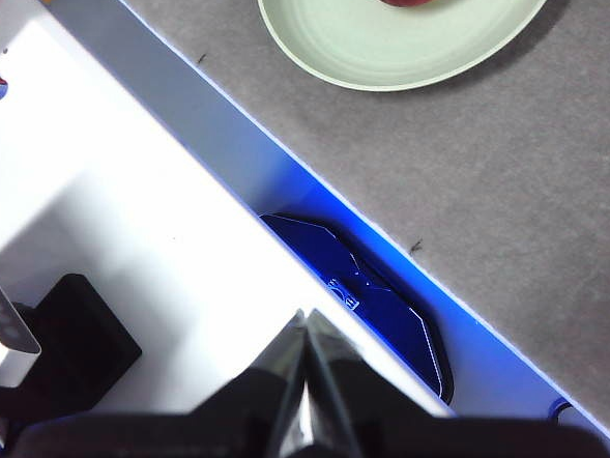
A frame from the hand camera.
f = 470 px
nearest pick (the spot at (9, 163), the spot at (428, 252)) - the spot at (428, 252)
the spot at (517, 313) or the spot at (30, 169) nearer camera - the spot at (517, 313)
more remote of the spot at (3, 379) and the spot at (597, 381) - the spot at (3, 379)
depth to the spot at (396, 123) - 31.2 centimetres
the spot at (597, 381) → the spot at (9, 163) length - 47.6 centimetres
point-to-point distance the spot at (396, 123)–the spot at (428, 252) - 8.9 centimetres
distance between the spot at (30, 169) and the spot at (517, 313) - 40.2 centimetres
